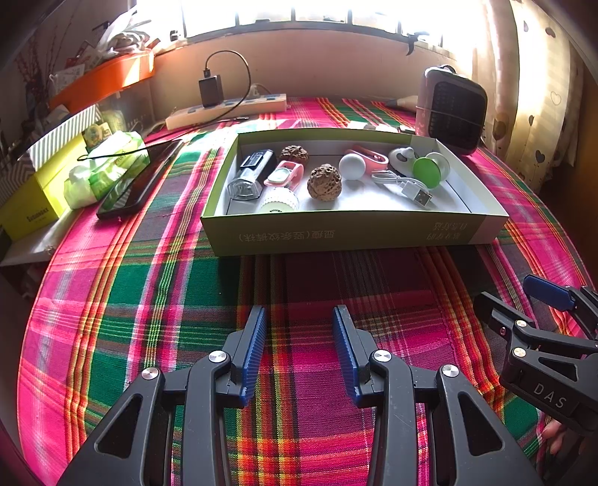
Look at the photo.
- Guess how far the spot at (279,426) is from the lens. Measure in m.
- about 0.089 metres
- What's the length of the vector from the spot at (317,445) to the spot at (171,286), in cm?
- about 13.3 centimetres
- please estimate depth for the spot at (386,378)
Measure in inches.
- about 2.6 inches
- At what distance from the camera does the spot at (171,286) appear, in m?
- about 0.141 metres
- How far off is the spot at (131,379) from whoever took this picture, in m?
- about 0.097 metres
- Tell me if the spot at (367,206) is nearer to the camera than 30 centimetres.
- yes
